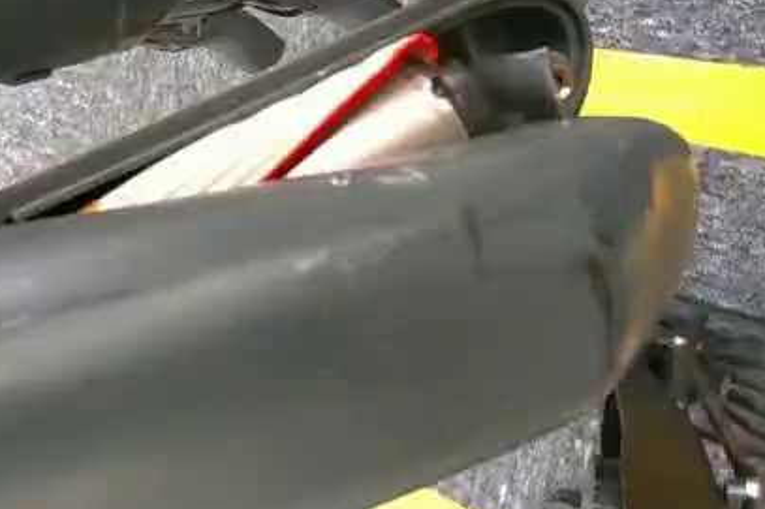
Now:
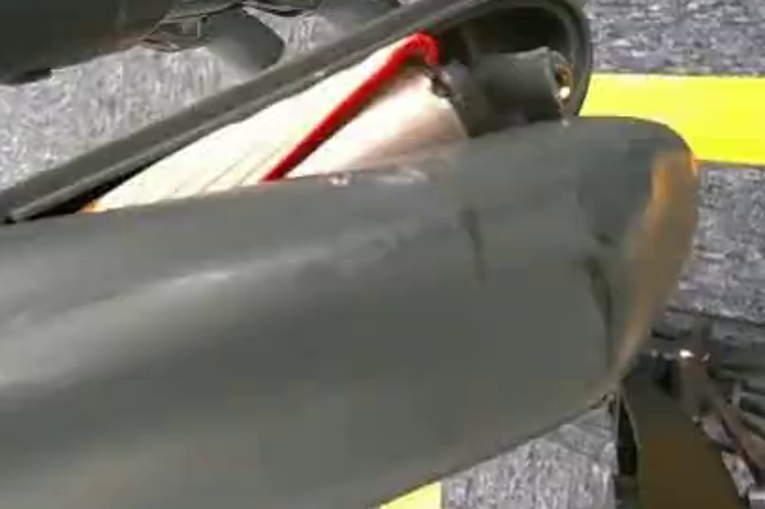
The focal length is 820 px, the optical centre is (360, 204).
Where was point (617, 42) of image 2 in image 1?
[644, 20]
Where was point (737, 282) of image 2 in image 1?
[739, 274]
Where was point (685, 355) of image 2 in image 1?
[679, 342]
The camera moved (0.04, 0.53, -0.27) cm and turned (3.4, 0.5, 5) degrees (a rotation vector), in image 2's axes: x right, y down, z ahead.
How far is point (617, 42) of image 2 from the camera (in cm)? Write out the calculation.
In image 1: (644, 20)
Lens distortion: small
Without the rotation = (644, 20) rotated by (-3.4, -0.5, -5) degrees = (618, 48)
Parallax in y = 48 - 42 = 6 px, too small to triangulate
Depth by eye ≈ 60.7 cm
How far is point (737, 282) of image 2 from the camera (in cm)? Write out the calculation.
In image 1: (739, 274)
Lens distortion: small
Without the rotation = (739, 274) rotated by (-3.4, -0.5, -5) degrees = (739, 290)
Parallax in y = 290 - 282 = 8 px, too small to triangulate
Depth by eye ≈ 56.7 cm
